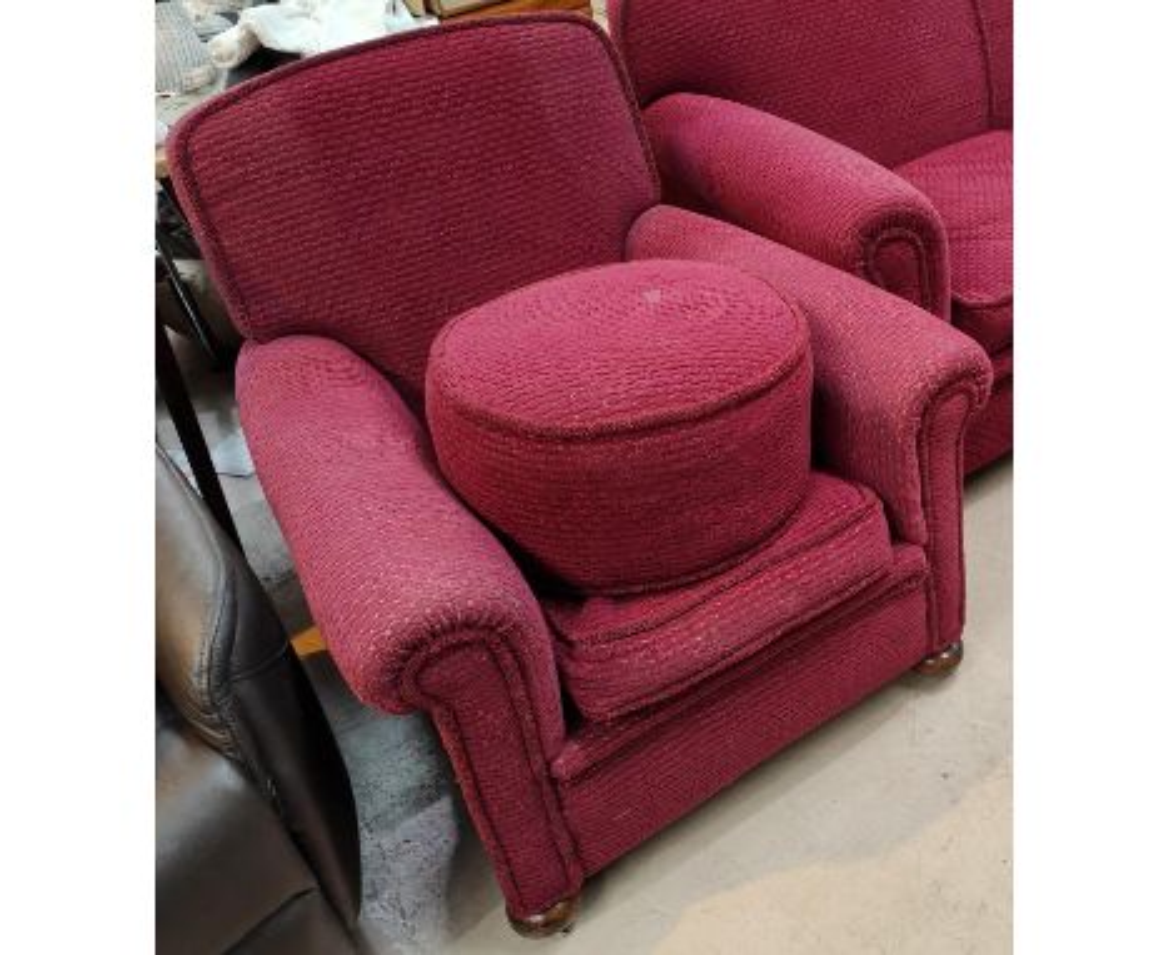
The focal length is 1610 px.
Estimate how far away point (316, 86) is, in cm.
216.6
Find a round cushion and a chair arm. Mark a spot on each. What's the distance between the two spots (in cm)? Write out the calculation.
Round cushion: at (626, 418), depth ~ 183.9 cm
Chair arm: at (864, 386), depth ~ 202.1 cm
Offset in the image plane ~ 30.7 cm
Depth offset = 202.1 - 183.9 = 18.2 cm
Total distance = sqrt(offset in the image plane**2 + depth offset**2) = sqrt(30.7**2 + 18.2**2) = 35.7 cm
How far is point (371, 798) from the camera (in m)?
2.290
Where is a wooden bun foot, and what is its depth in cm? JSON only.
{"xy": [549, 918], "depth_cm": 203.9}
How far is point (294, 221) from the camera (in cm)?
217.3
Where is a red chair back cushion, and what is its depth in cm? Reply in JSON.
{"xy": [414, 181], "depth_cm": 223.1}
